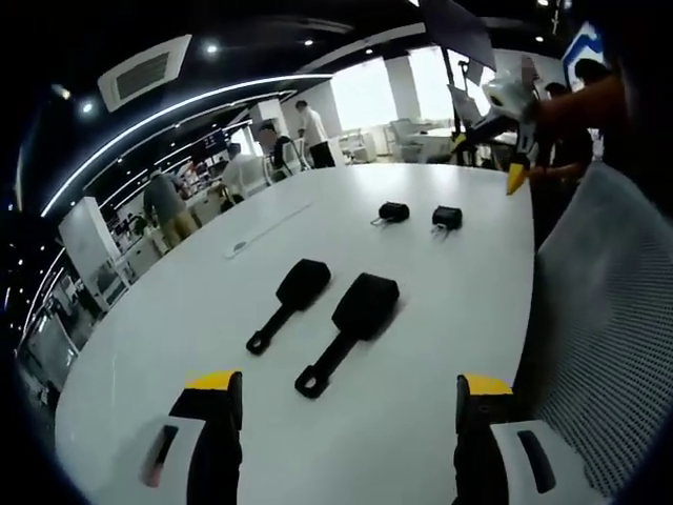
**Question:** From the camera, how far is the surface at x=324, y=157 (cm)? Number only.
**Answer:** 307.8

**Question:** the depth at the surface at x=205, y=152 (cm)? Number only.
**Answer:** 354.3

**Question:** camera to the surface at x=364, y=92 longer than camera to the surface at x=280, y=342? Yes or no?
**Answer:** Yes.

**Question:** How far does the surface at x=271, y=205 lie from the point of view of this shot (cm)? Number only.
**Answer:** 74.1

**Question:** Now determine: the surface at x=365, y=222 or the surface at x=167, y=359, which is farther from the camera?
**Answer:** surface at x=365, y=222

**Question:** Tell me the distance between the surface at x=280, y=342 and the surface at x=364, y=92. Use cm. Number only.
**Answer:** 496.7

